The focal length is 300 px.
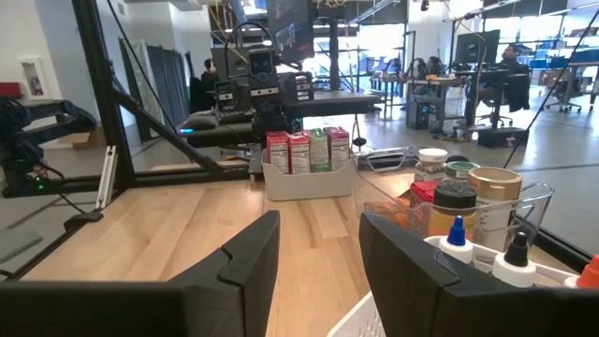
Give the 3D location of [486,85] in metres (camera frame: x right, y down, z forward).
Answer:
(2.492, -1.117, 3.974)

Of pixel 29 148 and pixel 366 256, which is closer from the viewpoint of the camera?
pixel 366 256

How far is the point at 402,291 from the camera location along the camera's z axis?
7.2 centimetres

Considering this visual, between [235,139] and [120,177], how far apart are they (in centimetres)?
44.5

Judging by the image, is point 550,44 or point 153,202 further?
point 550,44

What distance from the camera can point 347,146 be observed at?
2.087 feet

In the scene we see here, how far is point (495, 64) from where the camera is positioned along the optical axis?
385.3 centimetres

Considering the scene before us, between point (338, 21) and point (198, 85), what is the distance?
2.70 m

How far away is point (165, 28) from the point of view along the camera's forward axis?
188.18 inches

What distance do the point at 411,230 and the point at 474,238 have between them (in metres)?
0.12

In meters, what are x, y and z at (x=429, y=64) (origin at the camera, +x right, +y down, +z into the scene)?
(1.928, -1.552, 4.418)

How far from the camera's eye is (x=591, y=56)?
181.22 inches

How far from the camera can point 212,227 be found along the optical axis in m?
0.53

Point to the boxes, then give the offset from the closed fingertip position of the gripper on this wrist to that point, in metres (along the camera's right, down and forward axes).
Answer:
[304,149], offset (0.005, -0.061, 0.506)

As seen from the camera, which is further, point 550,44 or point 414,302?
point 550,44

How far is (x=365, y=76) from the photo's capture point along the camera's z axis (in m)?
4.65

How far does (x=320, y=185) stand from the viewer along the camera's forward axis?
2.019 feet

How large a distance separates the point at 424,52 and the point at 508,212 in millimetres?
4827
